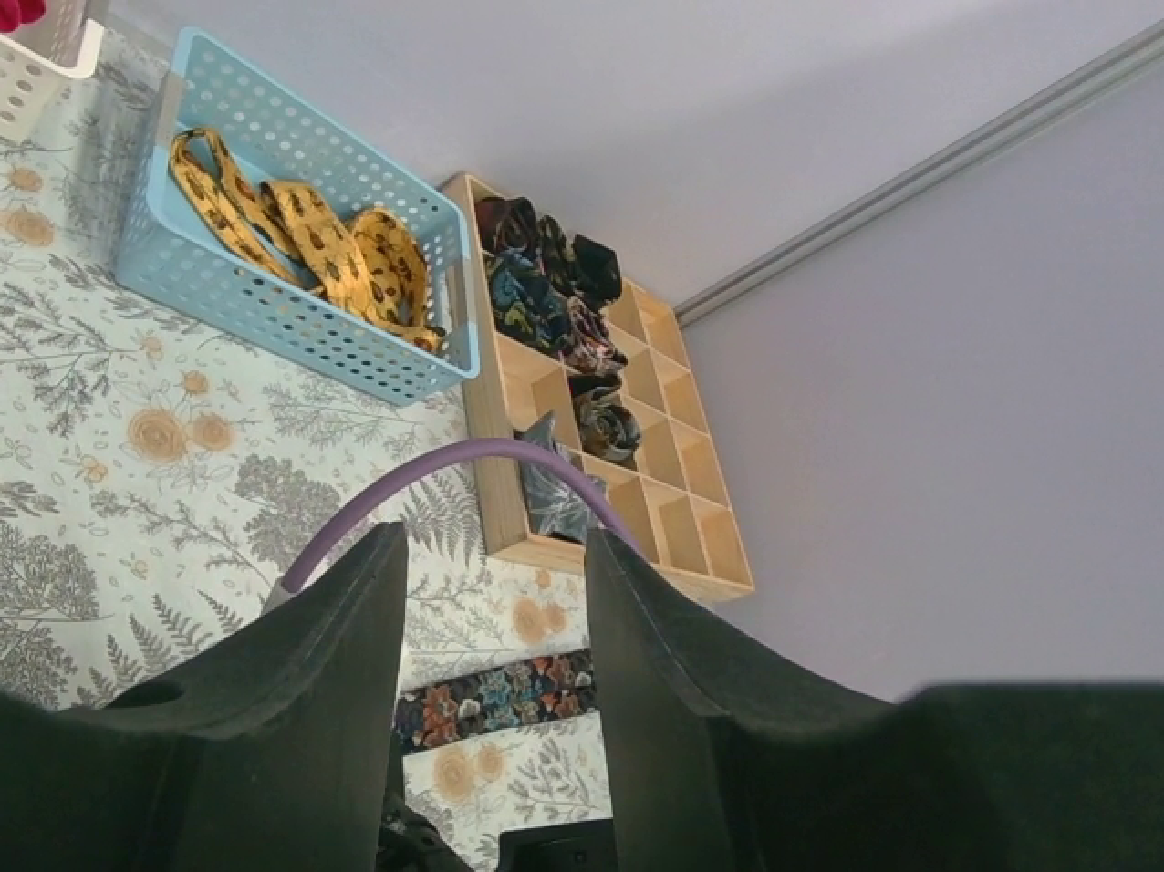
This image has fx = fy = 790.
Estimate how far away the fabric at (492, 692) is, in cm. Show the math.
True size ≈ 5.0 cm
Edge pixels: (487, 670), (501, 729)
Size in pixels = √((501 − 487)² + (729 − 670)²) = 61 px
Depth = focal length × true size / size in pixels = 790 × 5.0 / 61 = 64.8 cm
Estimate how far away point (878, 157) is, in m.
0.980
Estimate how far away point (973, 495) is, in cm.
89.9
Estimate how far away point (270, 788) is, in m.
0.063
